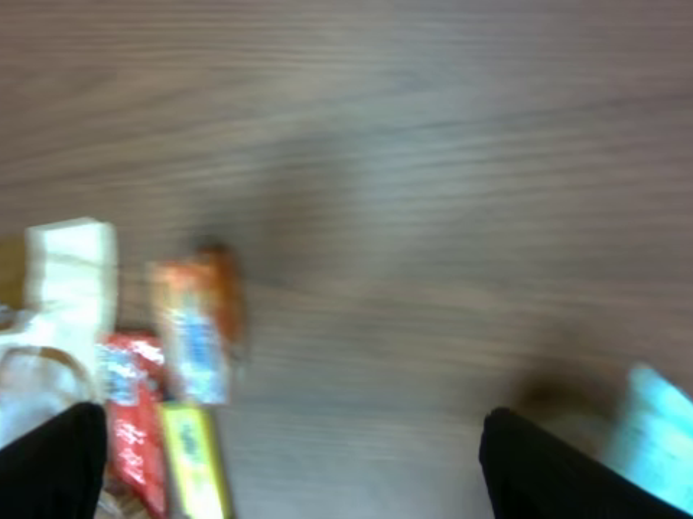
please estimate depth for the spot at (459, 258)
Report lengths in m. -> ~0.280 metres.
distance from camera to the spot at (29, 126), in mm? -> ~261 millimetres.
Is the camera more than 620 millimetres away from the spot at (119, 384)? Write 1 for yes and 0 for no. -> 0
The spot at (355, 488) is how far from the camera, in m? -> ~0.295 metres.
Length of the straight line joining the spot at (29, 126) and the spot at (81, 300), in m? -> ~0.111 metres.
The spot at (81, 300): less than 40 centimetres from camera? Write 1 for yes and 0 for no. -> 1
